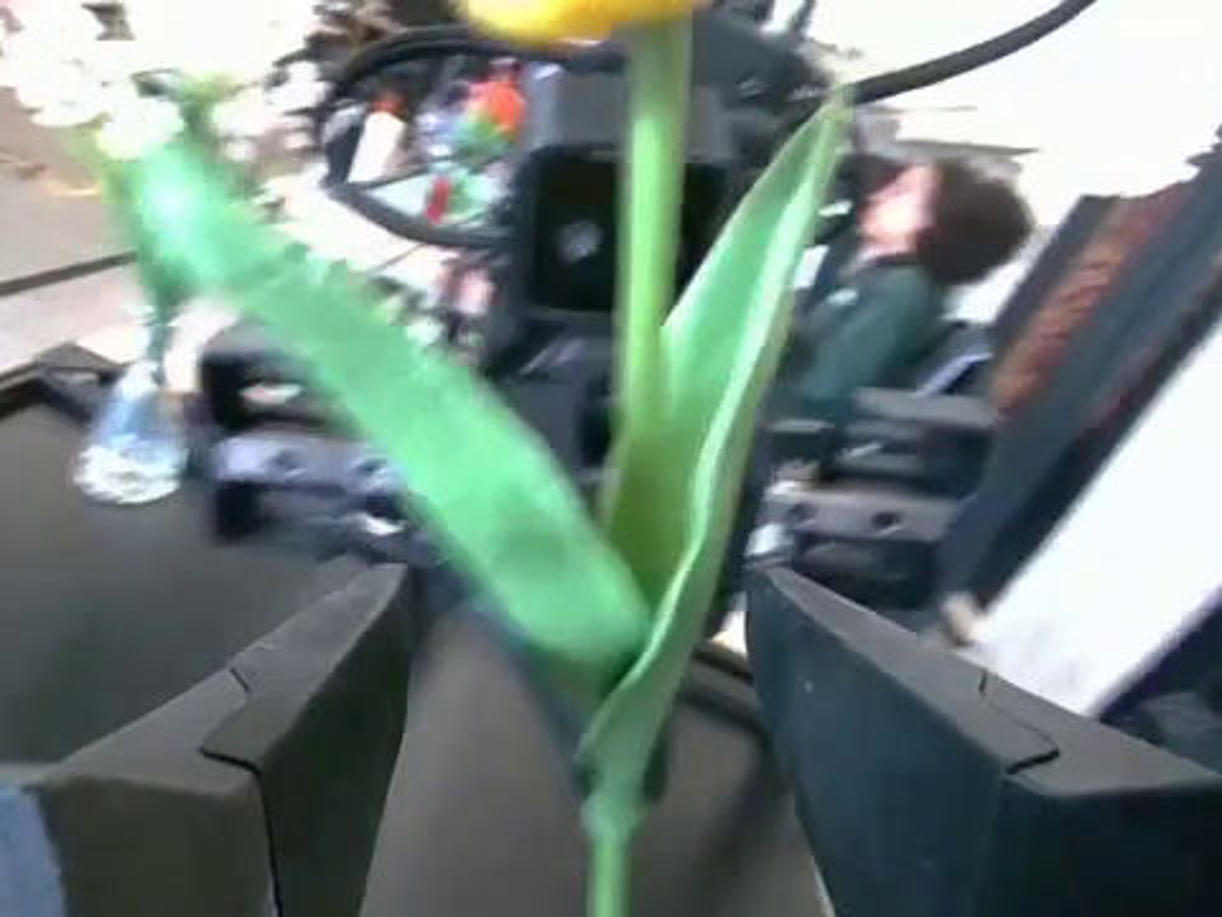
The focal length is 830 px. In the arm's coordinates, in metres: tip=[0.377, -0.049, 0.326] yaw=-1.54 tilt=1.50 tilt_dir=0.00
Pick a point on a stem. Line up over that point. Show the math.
Stem: at (632, 510)
Spot straight below the gripper: (590, 609)
Error right in the image ≈ 0.003 m
Error up in the image ≈ 0.015 m
Image right, in the arm's axes = (cos(yaw), sin(yaw)) = (cos(-1.54), sin(-1.54)) = (0.031, -1.000)
Image up, in the arm's axes = (-sin(yaw), cos(yaw)) = (1.000, 0.031)
Move = error right × image right + error up × image up = 0.003 × (0.031, -1.000) + 0.015 × (1.000, 0.031) = (0.015, -0.003) m
Goal = tip + move = (0.377, -0.049) + (0.015, -0.003) = (0.392, -0.052) m
Length of the move = √(0.015² + (-0.003)²) = 0.015 m
Lined up before the move (within 0.02 m)? 0.015 < 0.02, so yes
